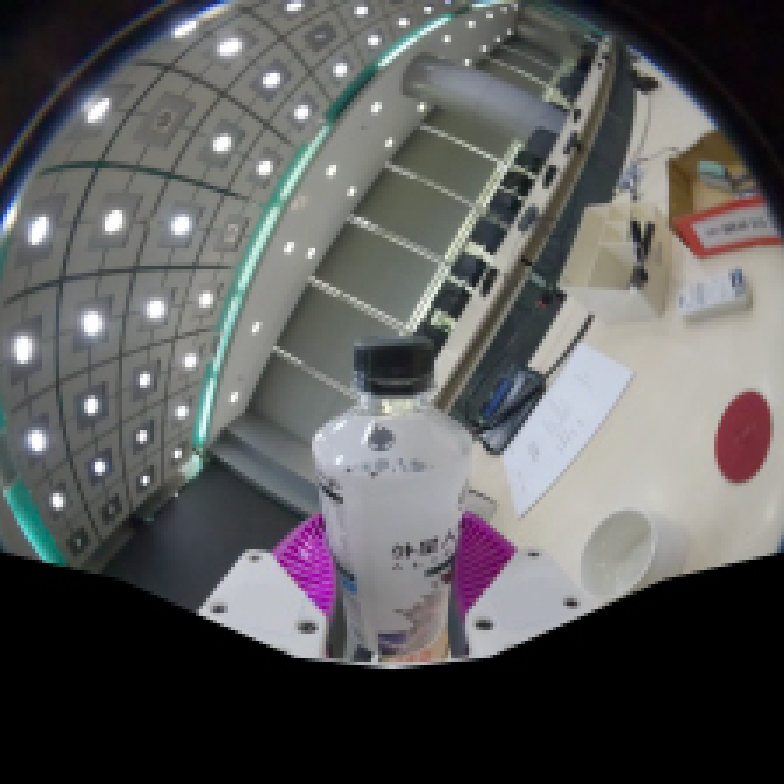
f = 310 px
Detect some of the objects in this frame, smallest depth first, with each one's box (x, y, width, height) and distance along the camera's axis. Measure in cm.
white box: [560, 203, 112, 119]; 41.8 cm
white paper sheet: [504, 343, 130, 171]; 44.7 cm
black electronic device: [480, 368, 66, 87]; 65.2 cm
black electronic device: [518, 203, 21, 28]; 155.2 cm
black office chair: [472, 217, 36, 39]; 430.3 cm
black office chair: [490, 189, 32, 31]; 431.7 cm
black office chair: [500, 172, 28, 20]; 434.5 cm
black office chair: [452, 252, 34, 35]; 454.9 cm
black office chair: [430, 284, 42, 34]; 459.4 cm

